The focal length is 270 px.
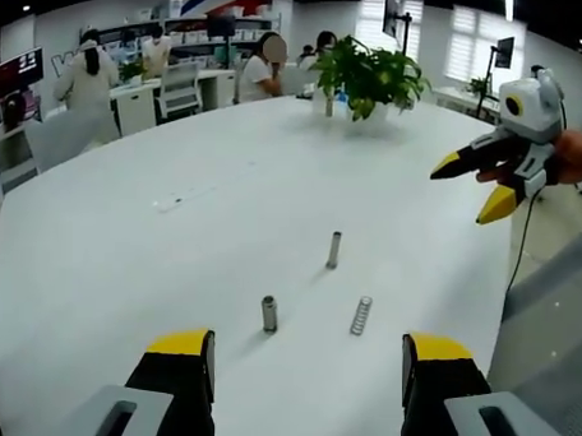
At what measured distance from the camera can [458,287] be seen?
33.3 cm

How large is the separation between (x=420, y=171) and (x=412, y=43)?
18.440 ft

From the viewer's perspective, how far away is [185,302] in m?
0.317

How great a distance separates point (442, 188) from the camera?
1.916 ft

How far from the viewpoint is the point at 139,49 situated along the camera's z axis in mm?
3928

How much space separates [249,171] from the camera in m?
0.616

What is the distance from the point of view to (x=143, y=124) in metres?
2.444

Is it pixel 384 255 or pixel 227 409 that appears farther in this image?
pixel 384 255

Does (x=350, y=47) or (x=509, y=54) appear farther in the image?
(x=509, y=54)

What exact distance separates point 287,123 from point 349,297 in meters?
0.783

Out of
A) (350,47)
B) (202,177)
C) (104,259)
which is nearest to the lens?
(104,259)

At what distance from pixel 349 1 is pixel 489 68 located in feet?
15.541

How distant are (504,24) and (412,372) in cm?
615.6

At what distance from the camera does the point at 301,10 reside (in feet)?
18.556

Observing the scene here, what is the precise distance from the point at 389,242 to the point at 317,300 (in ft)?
0.556

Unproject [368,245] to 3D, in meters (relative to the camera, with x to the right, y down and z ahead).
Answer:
(0.122, 0.044, 0.413)

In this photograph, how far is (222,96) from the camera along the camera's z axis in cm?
296.6

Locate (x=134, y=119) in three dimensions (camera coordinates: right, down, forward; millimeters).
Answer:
(-1665, -1015, 2359)

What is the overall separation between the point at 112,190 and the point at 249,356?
51.8 cm

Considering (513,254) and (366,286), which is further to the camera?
(513,254)

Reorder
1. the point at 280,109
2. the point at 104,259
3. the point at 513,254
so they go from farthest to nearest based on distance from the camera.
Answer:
the point at 513,254
the point at 280,109
the point at 104,259

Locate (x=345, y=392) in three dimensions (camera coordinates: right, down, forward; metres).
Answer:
(0.051, 0.177, 0.228)

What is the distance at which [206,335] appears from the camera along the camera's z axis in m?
0.098
